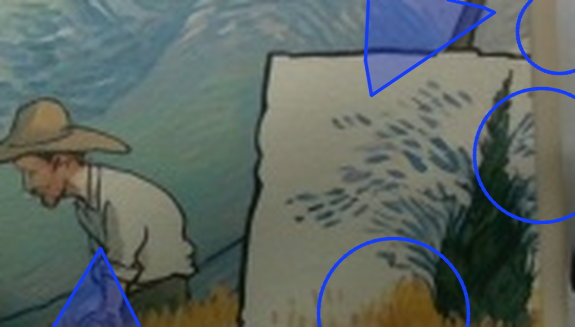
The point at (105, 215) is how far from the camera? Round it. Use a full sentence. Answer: The point at (105, 215) sits 0.09 meters from the camera.
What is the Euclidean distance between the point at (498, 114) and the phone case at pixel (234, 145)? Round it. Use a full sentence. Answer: Taking depth into account, the point at (498, 114) and the phone case at pixel (234, 145) are 0.04 meters apart.
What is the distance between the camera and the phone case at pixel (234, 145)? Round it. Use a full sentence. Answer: The estimated depth of the phone case at pixel (234, 145) from the camera is 0.08 meters.
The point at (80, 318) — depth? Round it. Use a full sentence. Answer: In this image, the depth of the point at (80, 318) is roughly 0.09 meters.
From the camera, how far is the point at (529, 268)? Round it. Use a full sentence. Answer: Seen from the camera, the point at (529, 268) lies at a depth of 0.09 meters.
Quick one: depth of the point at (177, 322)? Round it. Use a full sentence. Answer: The point at (177, 322) has a depth from the camera of 0.09 meters.
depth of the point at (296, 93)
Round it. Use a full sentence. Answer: The point at (296, 93) lies at roughly 0.08 meters from the camera.
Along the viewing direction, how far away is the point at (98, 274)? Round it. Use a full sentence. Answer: Looking through the camera, the point at (98, 274) is about 0.09 meters away.
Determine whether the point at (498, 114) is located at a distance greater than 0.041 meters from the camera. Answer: yes
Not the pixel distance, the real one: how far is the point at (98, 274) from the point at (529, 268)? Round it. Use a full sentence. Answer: Measured point to point, the point at (98, 274) and the point at (529, 268) are 0.05 meters apart.
